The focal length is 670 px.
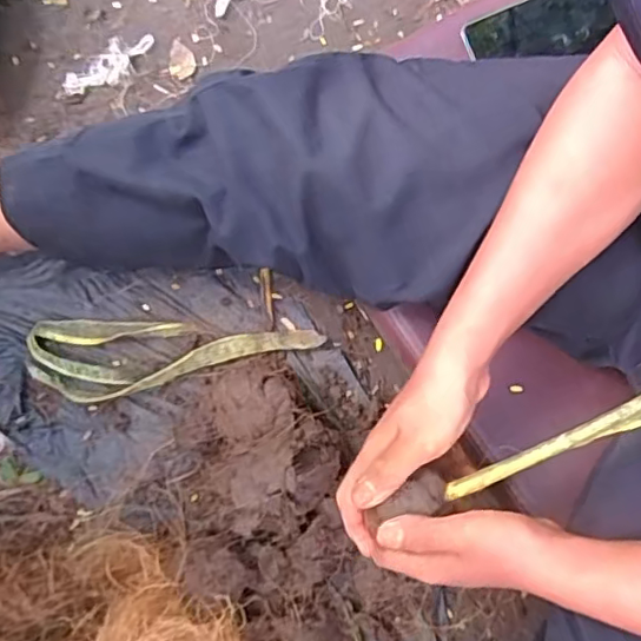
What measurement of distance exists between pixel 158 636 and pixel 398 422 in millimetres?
216

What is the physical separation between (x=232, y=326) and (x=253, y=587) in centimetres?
23.1

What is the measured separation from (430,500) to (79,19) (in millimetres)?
670

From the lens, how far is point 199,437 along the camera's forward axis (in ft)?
2.079

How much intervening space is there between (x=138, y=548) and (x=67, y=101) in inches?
18.59

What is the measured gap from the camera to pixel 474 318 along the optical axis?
44.1 cm

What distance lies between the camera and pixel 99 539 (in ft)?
1.959

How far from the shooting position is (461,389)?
445mm

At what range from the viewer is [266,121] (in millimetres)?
479

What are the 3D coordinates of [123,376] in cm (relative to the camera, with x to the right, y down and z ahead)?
(-17.3, 4.9, 66.1)

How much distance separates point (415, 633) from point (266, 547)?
145mm

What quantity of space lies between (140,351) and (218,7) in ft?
1.308

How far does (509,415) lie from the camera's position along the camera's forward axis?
541mm

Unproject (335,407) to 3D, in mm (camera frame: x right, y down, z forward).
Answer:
(20, 79, 635)

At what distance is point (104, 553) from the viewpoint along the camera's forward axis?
58.9 centimetres

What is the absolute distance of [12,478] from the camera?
0.649 m

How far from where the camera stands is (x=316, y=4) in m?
0.754

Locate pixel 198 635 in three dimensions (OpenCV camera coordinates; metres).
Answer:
(-0.077, 0.214, 0.491)
